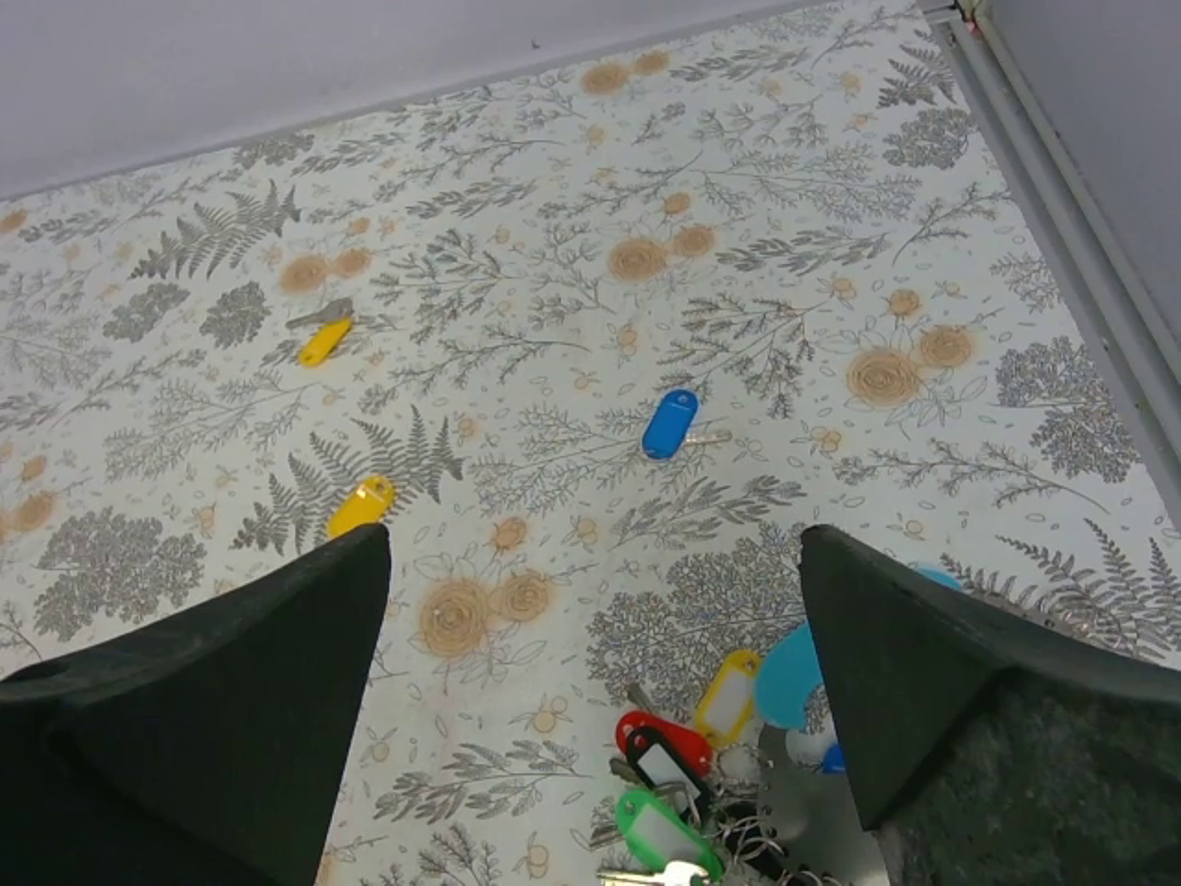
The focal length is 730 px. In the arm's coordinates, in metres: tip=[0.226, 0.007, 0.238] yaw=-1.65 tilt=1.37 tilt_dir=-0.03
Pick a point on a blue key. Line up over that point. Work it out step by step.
Blue key: pixel (670, 423)
Where the gripper would land: (699, 711)
Error right in the picture ≈ -0.008 m
Error up in the picture ≈ 0.160 m
Picture right, in the arm's axes = (cos(yaw), sin(yaw)) = (cos(-1.65), sin(-1.65)) = (-0.079, -0.997)
Picture up, in the arm's axes = (-sin(yaw), cos(yaw)) = (0.997, -0.079)
Move = error right × picture right + error up × picture up = -0.008 × (-0.079, -0.997) + 0.160 × (0.997, -0.079) = (0.160, -0.005) m
New position = tip + move = (0.226, 0.007) + (0.160, -0.005) = (0.386, 0.002) m
Length of the move = √(0.160² + (-0.005)²) = 0.160 m
Lined up already (within 0.02 m)? 0.160 ≥ 0.02, so no
